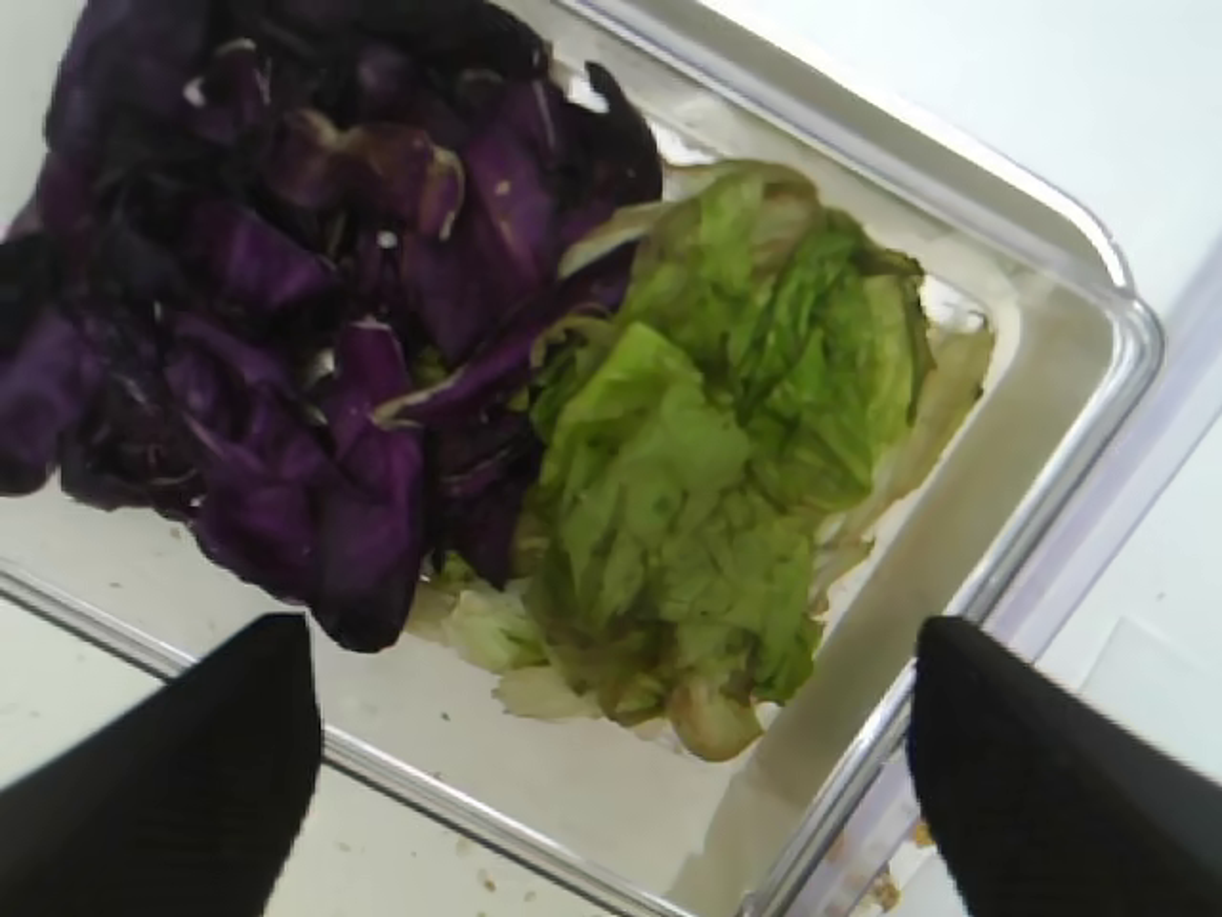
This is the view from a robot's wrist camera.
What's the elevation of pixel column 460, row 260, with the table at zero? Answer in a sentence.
Its height is 2.3 cm.

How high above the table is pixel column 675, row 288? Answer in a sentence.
It's 3.0 cm up.

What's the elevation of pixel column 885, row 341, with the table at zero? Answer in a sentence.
Its height is 2.3 cm.

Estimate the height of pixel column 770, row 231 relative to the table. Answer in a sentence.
It's 2.3 cm up.

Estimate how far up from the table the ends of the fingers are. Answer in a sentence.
The tips are 8.8 cm up.

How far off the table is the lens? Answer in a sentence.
It's 19.7 cm up.

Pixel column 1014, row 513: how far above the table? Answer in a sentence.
Its height is 0.0 cm.

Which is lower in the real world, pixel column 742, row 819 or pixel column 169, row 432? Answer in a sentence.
Pixel column 742, row 819 is lower.

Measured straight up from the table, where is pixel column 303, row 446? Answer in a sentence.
Its height is 1.9 cm.

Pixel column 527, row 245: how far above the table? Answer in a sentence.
Its height is 2.4 cm.

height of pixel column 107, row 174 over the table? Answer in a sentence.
Its height is 3.1 cm.

